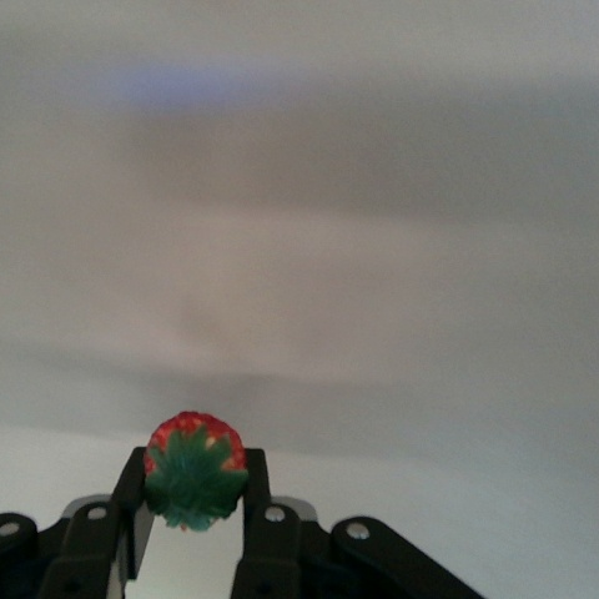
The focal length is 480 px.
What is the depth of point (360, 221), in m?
0.15
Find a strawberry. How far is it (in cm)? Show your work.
Pixel: (195, 458)
Edge pixels: (196, 412), (196, 529)
Size in the image = 529 - 412 = 117 px
Actual size ≈ 3.2 cm
Depth = focal length × actual size / size in the image = 480 × 3.2 / 117 = 13.1 cm
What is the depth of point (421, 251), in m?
0.15
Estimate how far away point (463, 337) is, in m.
0.17
